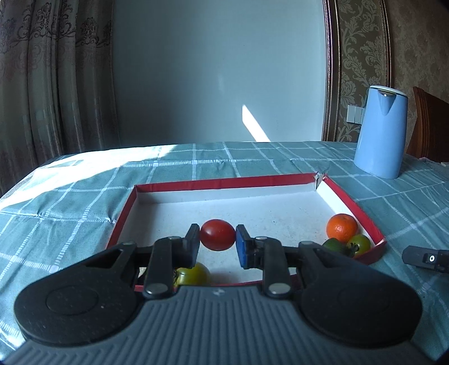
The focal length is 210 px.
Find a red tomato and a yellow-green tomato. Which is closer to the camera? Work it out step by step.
Red tomato: at (217, 234), depth ≈ 13.5 cm
Yellow-green tomato: at (360, 243), depth ≈ 18.5 cm
Depths: 13.5 < 18.5
Closer to the camera: red tomato
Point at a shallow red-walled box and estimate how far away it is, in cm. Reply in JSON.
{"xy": [219, 184], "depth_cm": 32.5}
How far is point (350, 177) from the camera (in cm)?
40.3
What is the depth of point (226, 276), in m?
0.20
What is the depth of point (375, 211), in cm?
28.3
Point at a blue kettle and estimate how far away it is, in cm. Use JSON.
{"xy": [379, 132], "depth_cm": 39.0}
